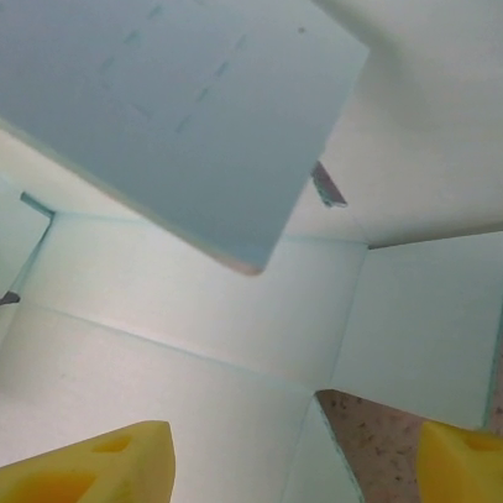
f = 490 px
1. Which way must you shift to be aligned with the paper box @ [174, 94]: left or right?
left
